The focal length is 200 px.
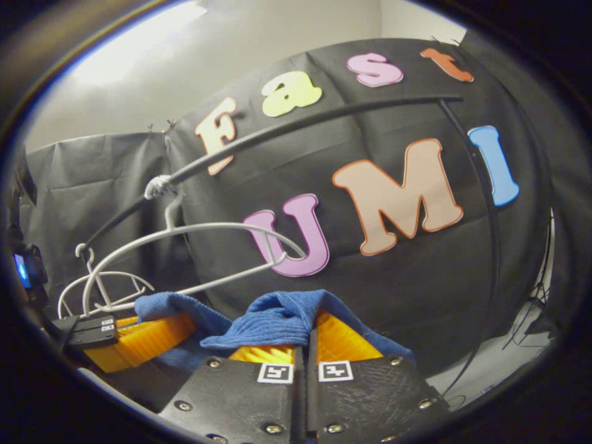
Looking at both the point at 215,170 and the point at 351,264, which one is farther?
the point at 215,170

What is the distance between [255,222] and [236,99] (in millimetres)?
641

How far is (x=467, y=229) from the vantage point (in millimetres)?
435

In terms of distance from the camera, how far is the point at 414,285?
0.523 meters

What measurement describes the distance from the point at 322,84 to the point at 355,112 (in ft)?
1.767

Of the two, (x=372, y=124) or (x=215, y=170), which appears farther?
(x=215, y=170)

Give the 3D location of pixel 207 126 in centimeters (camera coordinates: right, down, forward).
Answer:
(-42.0, -50.9, 76.2)

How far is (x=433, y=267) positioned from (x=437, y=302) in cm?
15.8

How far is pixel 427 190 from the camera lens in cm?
46.6

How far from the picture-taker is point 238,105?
2.298 ft

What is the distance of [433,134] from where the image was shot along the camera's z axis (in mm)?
437

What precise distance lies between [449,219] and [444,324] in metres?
0.448

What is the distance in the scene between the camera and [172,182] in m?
0.243

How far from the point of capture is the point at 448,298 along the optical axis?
0.475m

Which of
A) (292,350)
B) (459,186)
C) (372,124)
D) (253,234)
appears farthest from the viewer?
(253,234)

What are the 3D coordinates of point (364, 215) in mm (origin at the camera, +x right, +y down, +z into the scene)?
(200, -22, 551)

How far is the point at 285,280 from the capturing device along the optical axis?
2.224ft

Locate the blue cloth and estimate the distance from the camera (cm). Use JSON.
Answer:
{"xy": [272, 320], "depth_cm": 10.5}
